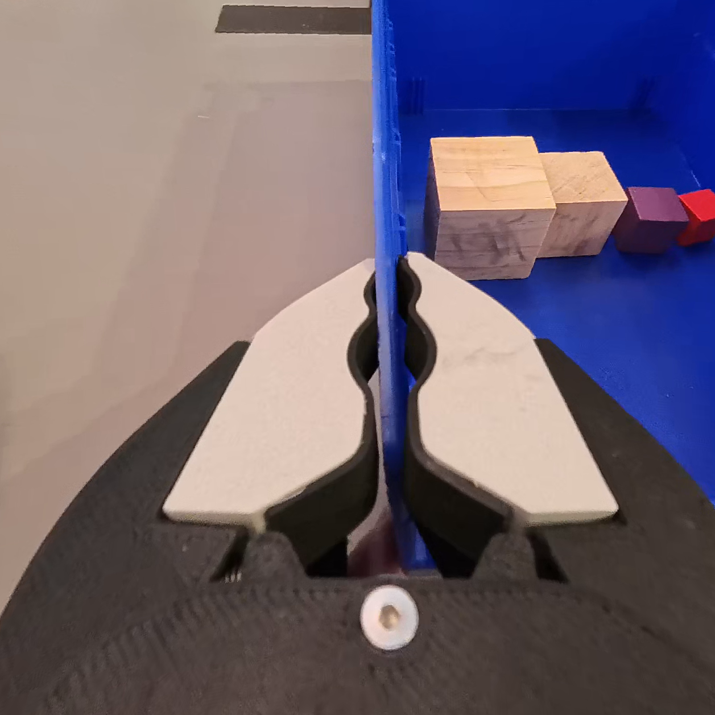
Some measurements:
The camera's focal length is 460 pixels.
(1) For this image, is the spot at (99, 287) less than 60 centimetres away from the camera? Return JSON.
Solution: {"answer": true}
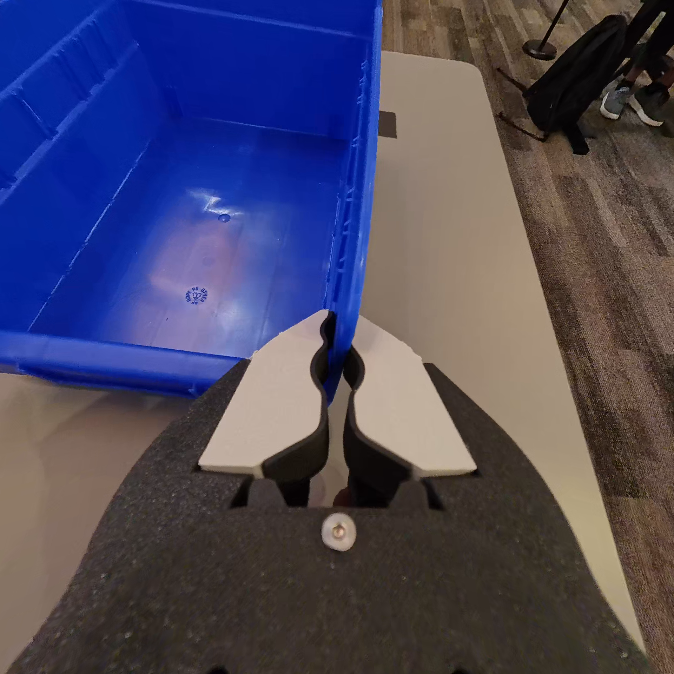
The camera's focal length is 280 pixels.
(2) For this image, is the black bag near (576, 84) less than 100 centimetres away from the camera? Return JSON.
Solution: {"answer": false}
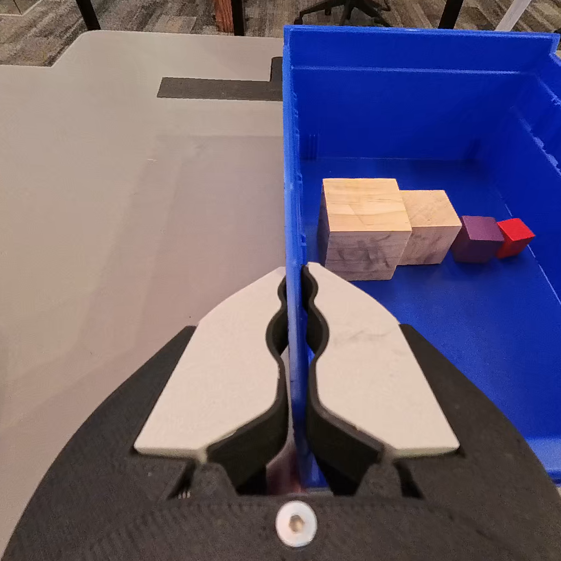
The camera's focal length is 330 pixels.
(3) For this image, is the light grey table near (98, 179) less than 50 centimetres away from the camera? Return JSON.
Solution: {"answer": true}
